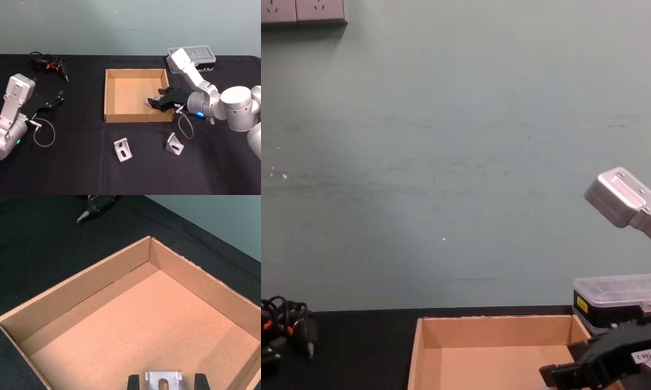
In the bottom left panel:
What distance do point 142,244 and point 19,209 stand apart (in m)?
0.242

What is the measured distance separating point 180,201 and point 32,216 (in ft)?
1.666

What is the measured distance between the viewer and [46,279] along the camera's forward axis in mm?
303

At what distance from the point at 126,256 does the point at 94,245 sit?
8.4cm

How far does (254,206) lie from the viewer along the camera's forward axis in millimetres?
568

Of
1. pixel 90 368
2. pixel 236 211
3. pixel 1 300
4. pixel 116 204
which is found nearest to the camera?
pixel 90 368

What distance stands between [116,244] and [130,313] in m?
0.134

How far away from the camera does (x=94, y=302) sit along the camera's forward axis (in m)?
0.277

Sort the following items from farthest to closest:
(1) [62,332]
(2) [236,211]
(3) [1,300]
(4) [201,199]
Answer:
(4) [201,199] → (2) [236,211] → (3) [1,300] → (1) [62,332]

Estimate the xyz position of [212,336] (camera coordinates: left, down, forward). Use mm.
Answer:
(-93, 51, 250)

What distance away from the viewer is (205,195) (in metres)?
0.664

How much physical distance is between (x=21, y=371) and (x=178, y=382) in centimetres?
14.8

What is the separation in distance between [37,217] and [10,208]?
54 millimetres

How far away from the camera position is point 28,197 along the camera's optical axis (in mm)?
437

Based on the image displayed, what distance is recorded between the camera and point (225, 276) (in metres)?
0.318

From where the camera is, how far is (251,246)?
24.65 inches

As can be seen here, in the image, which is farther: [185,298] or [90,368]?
[185,298]

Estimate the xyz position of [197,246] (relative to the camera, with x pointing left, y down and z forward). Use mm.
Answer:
(-106, -73, 359)

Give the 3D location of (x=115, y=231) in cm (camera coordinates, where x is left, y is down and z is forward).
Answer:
(2.4, -9.9, 37.9)

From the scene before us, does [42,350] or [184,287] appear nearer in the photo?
[42,350]

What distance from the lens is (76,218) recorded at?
397 millimetres

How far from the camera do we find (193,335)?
0.821 ft

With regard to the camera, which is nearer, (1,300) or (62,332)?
(62,332)
